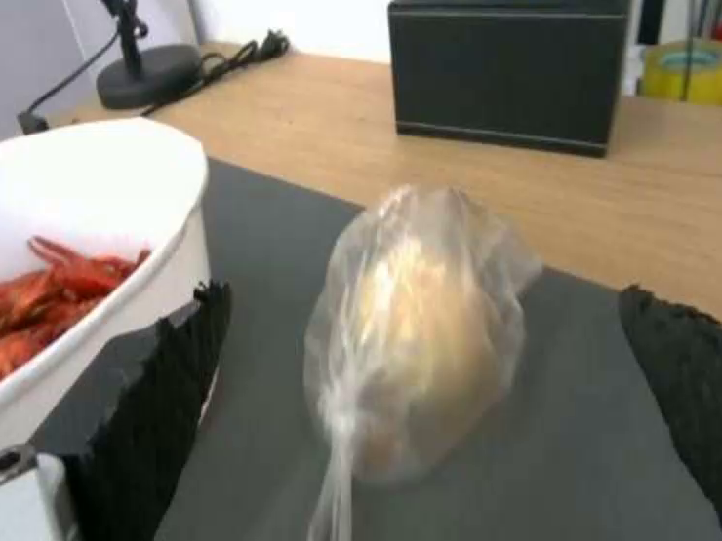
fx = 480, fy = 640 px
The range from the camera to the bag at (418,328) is eight inches.
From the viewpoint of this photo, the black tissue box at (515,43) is sixteen inches away.
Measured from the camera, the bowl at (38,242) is fourteen inches away.
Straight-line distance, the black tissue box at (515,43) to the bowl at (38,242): fifteen inches.
